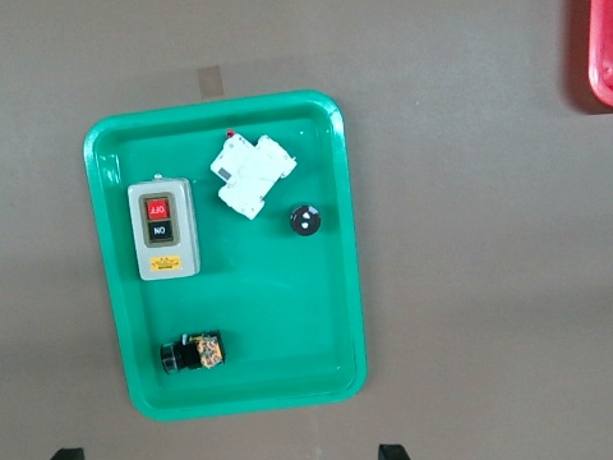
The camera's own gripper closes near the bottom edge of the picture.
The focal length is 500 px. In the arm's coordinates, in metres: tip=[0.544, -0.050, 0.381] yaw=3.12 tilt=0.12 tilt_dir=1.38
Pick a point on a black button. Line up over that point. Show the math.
Black button: at (161, 231)
Going straight down, the gripper lands at: (263, 251)
Gap right in the picture: about -0.099 m
Gap up in the picture: about 0.030 m
Picture right, in the arm's axes = (cos(yaw), sin(yaw)) = (cos(3.12), sin(3.12)) = (-1.000, 0.022)
Picture up, in the arm's axes = (-sin(yaw), cos(yaw)) = (-0.022, -1.000)
Move = gap right * picture right + gap up * picture up = -0.099 * (-1.000, 0.022) + 0.030 * (-0.022, -1.000) = (0.098, -0.032) m
Target = tip + move = (0.544, -0.050) + (0.098, -0.032) = (0.642, -0.082) m
Distance to move = sqrt(0.098^2 + (-0.032)^2) = 0.103 m
Lined up to begin with (within 0.02 m)? 0.103 >= 0.02, so no
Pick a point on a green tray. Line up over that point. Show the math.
Green tray: at (280, 291)
Going straight down, the gripper lands at: (263, 251)
Gap right in the picture: about 0.018 m
Gap up in the picture: about -0.047 m
Picture right, in the arm's axes = (cos(yaw), sin(yaw)) = (cos(3.12), sin(3.12)) = (-1.000, 0.022)
Picture up, in the arm's axes = (-sin(yaw), cos(yaw)) = (-0.022, -1.000)
Move = gap right * picture right + gap up * picture up = 0.018 * (-1.000, 0.022) + (-0.047) * (-0.022, -1.000) = (-0.017, 0.047) m
Target = tip + move = (0.544, -0.050) + (-0.017, 0.047) = (0.527, -0.003) m
Distance to move = sqrt((-0.017)^2 + 0.047^2) = 0.050 m
Lined up to begin with (within 0.02 m)? 0.050 >= 0.02, so no
